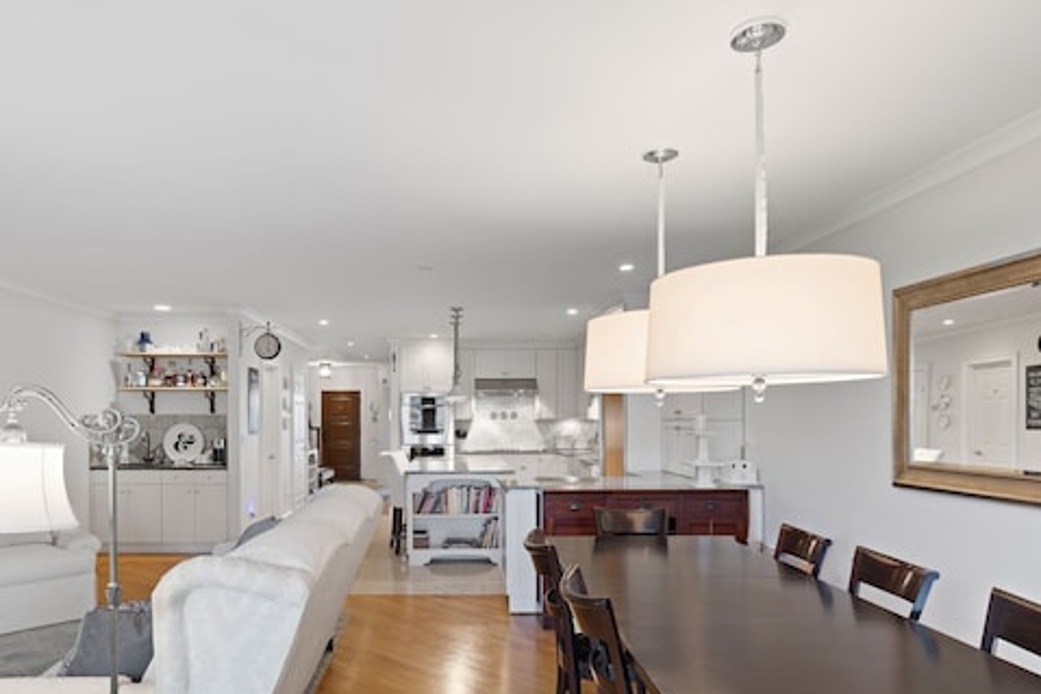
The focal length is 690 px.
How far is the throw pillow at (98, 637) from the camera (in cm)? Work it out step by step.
Opposite edges: (61, 660), (151, 660)
Real size ≈ 28.3 cm
Size in pixels = 151 - 61 = 90 px
Depth = focal length × real size / size in pixels = 690 × 28.3 / 90 = 217.0 cm
